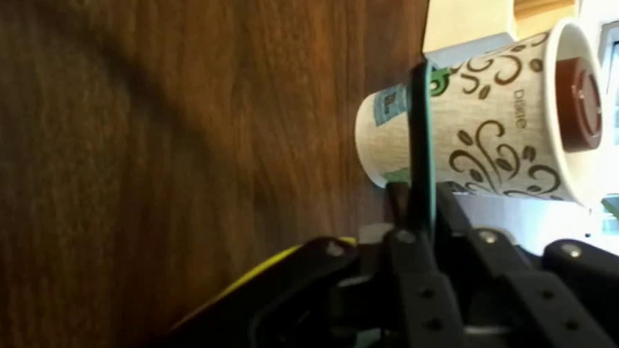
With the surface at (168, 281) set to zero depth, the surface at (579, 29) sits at 3.7 cm.
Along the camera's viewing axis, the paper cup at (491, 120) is 22.4 cm out.
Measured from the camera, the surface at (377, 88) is 30.7 cm away.
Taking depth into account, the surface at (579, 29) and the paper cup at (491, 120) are 6.5 cm apart.
